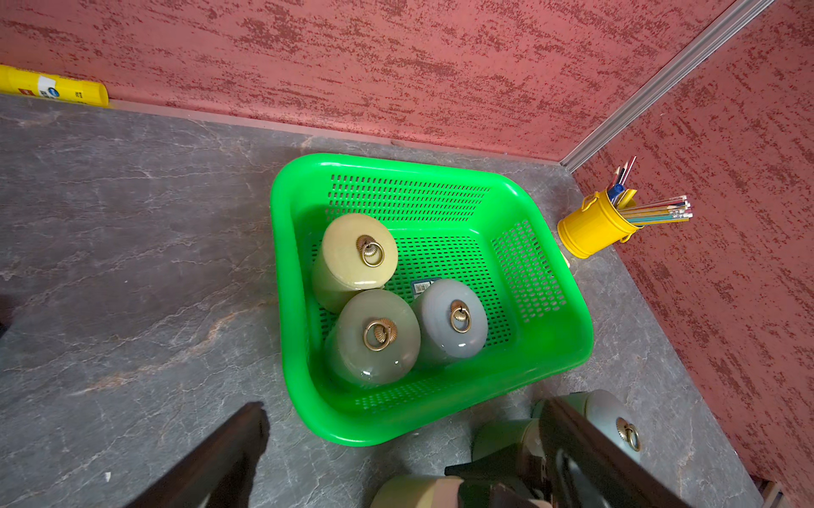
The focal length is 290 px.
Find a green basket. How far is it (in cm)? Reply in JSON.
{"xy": [467, 226], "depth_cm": 49.4}
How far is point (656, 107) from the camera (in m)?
0.649
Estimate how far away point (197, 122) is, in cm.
38.5
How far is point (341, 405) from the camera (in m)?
0.266
